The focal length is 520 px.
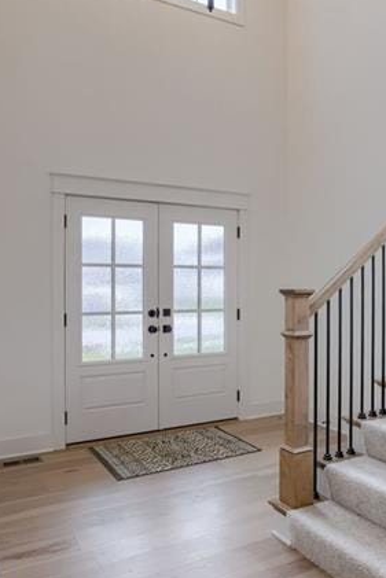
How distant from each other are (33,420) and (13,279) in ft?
3.71

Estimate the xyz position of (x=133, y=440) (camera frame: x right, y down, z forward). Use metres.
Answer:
(-0.49, 1.28, 4.52)

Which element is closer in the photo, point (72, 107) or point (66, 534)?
point (66, 534)

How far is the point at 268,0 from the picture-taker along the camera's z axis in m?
5.24

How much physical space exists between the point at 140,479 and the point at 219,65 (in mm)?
3757

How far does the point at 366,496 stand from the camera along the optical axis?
2528 mm

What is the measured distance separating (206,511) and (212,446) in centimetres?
120

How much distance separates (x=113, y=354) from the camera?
4609mm

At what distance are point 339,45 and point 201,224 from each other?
208 centimetres

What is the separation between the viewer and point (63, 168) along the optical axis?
4.35m

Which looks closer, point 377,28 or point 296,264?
point 377,28

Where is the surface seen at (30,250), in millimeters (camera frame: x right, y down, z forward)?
(-1274, -309, 4268)

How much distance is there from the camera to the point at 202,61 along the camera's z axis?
4905mm

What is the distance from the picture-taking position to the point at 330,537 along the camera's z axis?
95.2 inches

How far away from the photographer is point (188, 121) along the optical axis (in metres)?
4.84

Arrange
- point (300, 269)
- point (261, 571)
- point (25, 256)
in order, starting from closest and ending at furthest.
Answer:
point (261, 571) < point (25, 256) < point (300, 269)

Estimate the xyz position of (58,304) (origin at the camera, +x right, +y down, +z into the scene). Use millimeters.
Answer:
(-1085, 119, 4373)

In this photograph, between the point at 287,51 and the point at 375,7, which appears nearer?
the point at 375,7

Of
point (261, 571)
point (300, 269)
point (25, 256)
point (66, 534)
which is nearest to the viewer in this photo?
point (261, 571)

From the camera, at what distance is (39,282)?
4.31 metres

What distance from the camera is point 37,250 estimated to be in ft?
14.1

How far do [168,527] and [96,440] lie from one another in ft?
5.79

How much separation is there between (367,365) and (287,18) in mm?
3632
